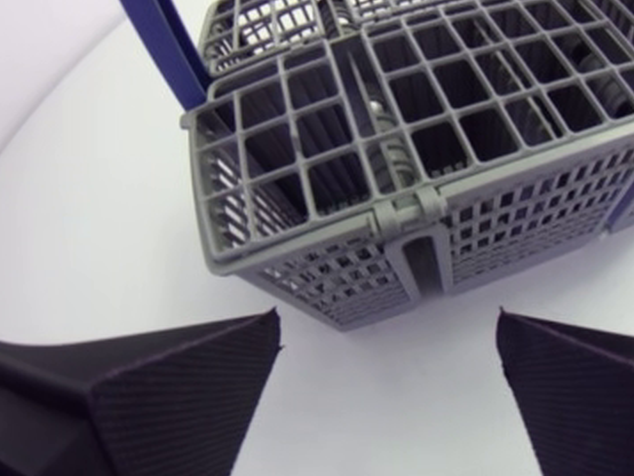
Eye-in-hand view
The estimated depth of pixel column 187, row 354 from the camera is 3 inches.
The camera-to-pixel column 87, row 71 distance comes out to 18 inches.
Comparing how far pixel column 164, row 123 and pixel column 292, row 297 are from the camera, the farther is pixel column 164, row 123.
